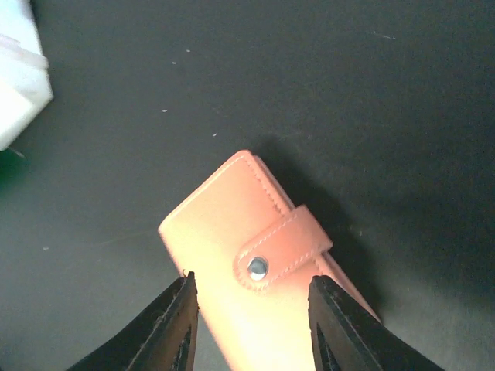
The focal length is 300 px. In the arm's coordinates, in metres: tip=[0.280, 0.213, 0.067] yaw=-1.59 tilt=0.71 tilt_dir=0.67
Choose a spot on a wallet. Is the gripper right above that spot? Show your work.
Wallet: at (255, 249)
Where the gripper would land: (293, 271)
Gap right in the picture ~ -0.017 m
Gap up in the picture ~ 0.009 m
Picture right, in the arm's axes = (cos(yaw), sin(yaw)) = (cos(-1.59), sin(-1.59)) = (-0.019, -1.000)
Picture up, in the arm's axes = (-sin(yaw), cos(yaw)) = (1.000, -0.019)
Move = gap right * picture right + gap up * picture up = -0.017 * (-0.019, -1.000) + 0.009 * (1.000, -0.019) = (0.009, 0.017) m
Target = tip + move = (0.280, 0.213) + (0.009, 0.017) = (0.289, 0.230) m
Distance to move = sqrt(0.009**2 + 0.017**2) = 0.019 m
Lined up (within 0.02 m)? 0.019 < 0.02, so yes
